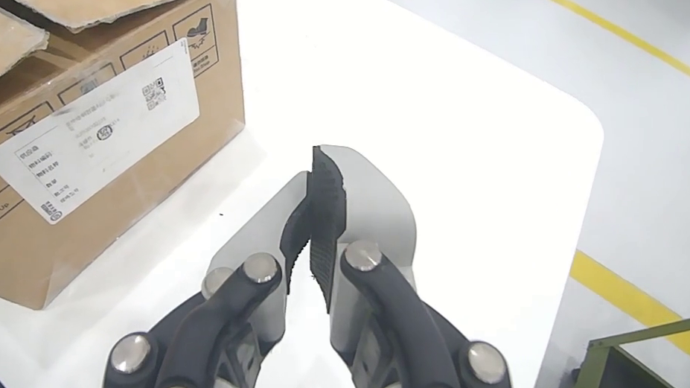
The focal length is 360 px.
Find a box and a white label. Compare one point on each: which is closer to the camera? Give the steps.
Box: at (47, 55), depth ≈ 17.8 cm
White label: at (59, 161), depth ≈ 20.4 cm
Comparison: 17.8 < 20.4
Closer to the camera: box
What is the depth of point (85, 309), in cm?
27.0
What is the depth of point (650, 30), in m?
1.814
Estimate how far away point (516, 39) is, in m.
1.593
